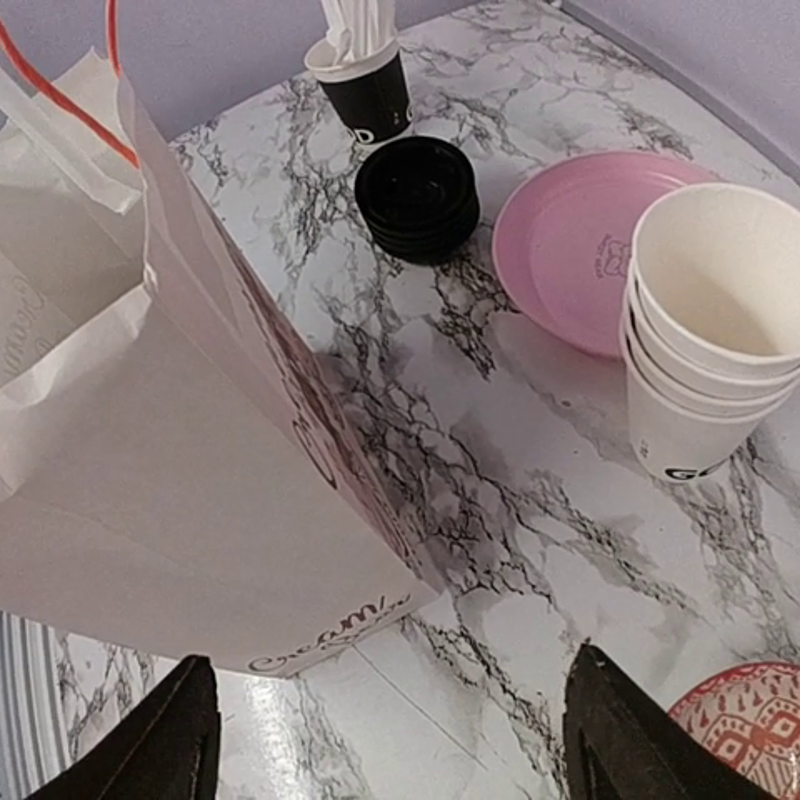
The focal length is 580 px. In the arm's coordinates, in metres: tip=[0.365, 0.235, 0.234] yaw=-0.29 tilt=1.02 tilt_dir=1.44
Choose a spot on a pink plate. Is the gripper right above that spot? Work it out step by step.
Pink plate: at (592, 224)
Spot straight below the gripper: (498, 697)
Gap right in the picture ≈ 0.108 m
Gap up in the picture ≈ 0.317 m
Picture right, in the arm's axes = (cos(yaw), sin(yaw)) = (cos(-0.29), sin(-0.29)) = (0.958, -0.286)
Picture up, in the arm's axes = (-sin(yaw), cos(yaw)) = (0.286, 0.958)
Move = gap right × picture right + gap up × picture up = 0.108 × (0.958, -0.286) + 0.317 × (0.286, 0.958) = (0.194, 0.273) m
Target = tip + move = (0.365, 0.235) + (0.194, 0.273) = (0.559, 0.508) m
Length of the move = √(0.194² + 0.273²) = 0.335 m
Lined up (within 0.02 m)? 0.335 ≥ 0.02, so no
